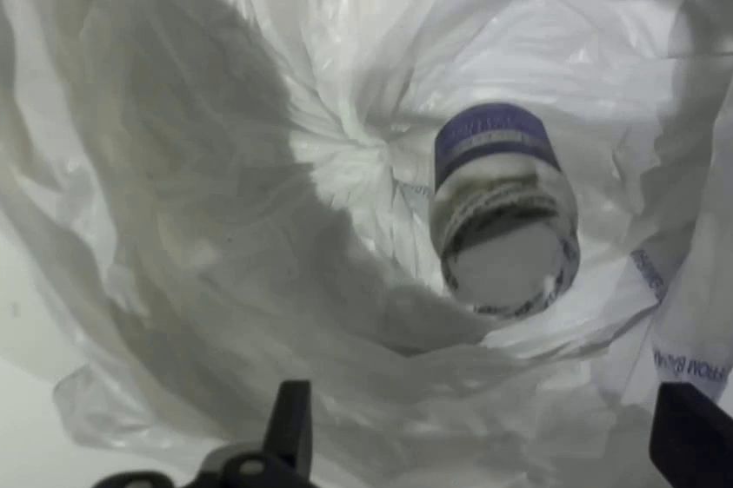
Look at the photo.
Query: Not the length, the width: how wide is the white bottle at pixel (503,218)?
Result: 4.4 cm
Query: How far is the plastic bag at pixel (185,140) away from the white bottle at pixel (503,218)?
Result: 14.0 cm
